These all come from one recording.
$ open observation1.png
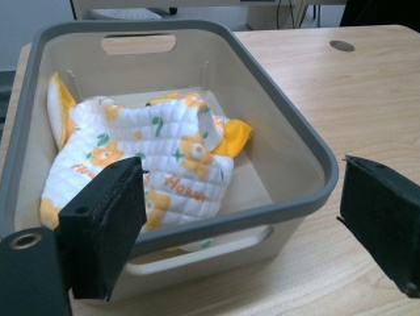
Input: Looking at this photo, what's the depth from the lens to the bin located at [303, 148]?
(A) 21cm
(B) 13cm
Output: (A)
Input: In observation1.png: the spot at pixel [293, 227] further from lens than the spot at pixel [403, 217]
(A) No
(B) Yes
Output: (B)
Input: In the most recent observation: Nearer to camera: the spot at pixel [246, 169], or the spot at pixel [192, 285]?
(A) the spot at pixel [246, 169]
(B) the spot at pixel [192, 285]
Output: (B)
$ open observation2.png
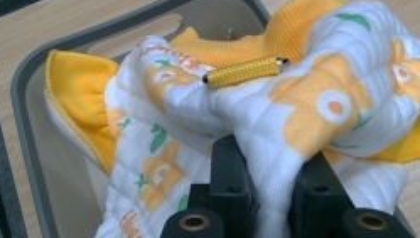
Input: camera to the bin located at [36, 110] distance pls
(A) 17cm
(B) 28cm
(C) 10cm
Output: (B)
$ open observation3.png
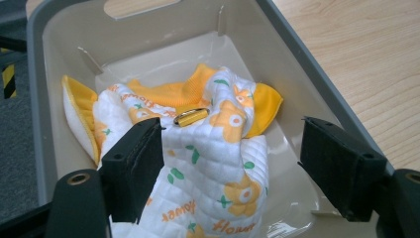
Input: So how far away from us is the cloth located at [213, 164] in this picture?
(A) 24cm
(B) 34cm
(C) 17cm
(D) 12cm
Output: (D)
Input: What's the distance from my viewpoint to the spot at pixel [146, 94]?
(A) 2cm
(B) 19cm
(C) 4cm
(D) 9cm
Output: (B)
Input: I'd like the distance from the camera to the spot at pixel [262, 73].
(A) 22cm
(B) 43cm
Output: (A)
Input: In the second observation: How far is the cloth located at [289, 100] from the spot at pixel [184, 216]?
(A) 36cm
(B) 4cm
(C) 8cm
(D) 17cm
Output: (B)
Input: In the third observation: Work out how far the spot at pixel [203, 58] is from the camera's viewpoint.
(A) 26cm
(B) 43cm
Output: (A)
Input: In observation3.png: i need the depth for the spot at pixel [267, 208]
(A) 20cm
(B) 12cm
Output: (A)
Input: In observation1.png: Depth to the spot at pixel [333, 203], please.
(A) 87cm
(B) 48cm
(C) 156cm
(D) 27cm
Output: (D)
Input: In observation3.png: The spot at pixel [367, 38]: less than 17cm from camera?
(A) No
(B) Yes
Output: (A)
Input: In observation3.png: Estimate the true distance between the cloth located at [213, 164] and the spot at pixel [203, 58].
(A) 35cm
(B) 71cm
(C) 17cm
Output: (C)
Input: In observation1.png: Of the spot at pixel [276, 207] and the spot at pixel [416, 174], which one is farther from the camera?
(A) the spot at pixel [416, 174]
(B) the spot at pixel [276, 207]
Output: (A)
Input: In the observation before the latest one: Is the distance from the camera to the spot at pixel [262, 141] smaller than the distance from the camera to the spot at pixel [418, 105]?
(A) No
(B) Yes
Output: (B)
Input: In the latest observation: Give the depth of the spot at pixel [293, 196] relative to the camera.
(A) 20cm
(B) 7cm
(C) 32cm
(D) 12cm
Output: (A)
